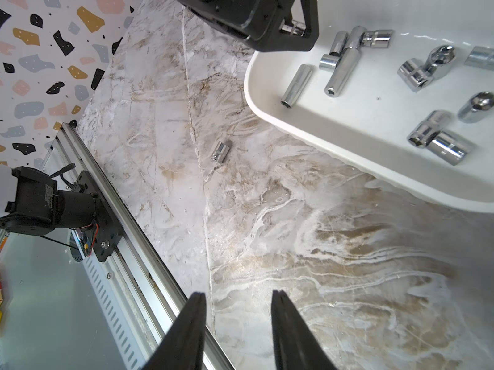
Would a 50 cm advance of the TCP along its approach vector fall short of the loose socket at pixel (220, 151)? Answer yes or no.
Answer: no
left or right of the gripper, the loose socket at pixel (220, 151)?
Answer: left
